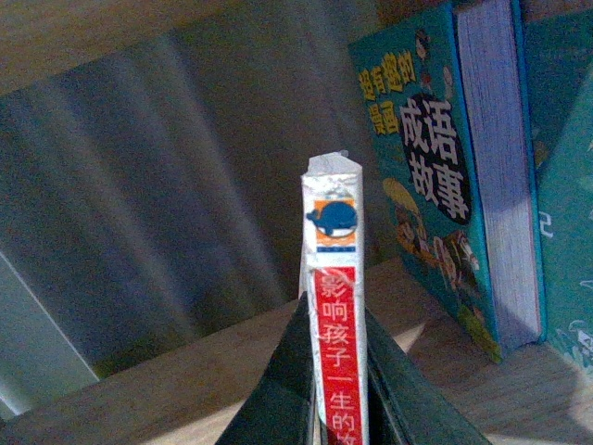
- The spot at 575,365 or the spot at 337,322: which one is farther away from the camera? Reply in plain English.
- The spot at 575,365, it's more distant.
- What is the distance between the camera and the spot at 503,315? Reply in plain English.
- Estimated at 10.4 inches.
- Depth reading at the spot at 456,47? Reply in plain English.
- About 7.7 inches from the camera.
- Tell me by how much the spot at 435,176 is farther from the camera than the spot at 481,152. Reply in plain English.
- The spot at 435,176 sits 2.0 inches further back.
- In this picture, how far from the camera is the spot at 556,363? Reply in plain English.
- That's 10.3 inches.
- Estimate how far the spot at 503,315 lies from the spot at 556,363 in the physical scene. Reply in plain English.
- Roughly 2.0 inches.
